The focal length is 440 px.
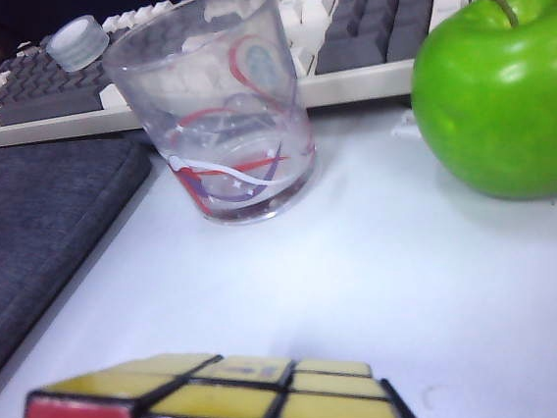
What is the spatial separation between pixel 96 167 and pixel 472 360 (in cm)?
21.8

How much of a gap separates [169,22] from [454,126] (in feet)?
0.467

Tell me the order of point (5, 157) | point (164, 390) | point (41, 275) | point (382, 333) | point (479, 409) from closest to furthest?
point (164, 390), point (479, 409), point (382, 333), point (41, 275), point (5, 157)

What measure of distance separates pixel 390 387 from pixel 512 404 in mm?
34

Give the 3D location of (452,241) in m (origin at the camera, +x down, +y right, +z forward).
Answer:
(0.013, 0.067, 0.171)

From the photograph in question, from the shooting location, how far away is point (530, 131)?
0.457ft

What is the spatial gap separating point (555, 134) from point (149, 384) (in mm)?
134

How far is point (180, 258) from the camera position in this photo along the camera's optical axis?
21.4 cm

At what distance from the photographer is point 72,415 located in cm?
6.4

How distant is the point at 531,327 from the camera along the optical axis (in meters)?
0.138

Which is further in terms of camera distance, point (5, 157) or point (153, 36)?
point (5, 157)

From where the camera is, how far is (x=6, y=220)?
0.251 metres

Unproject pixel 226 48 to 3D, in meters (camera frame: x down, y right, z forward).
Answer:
(-0.058, -0.019, 0.164)

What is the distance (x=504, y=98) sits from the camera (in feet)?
0.454

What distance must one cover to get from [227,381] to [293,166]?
0.135 meters

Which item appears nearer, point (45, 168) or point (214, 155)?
point (214, 155)

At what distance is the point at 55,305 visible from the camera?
0.217 m

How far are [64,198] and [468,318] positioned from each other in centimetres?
21.1

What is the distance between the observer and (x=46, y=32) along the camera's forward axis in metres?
0.488

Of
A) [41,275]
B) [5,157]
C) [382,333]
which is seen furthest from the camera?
[5,157]

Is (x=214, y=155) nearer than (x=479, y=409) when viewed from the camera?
No

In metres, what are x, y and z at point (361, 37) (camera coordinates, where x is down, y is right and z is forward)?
(-0.085, 0.041, 0.225)

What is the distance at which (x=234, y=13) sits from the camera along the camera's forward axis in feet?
0.708
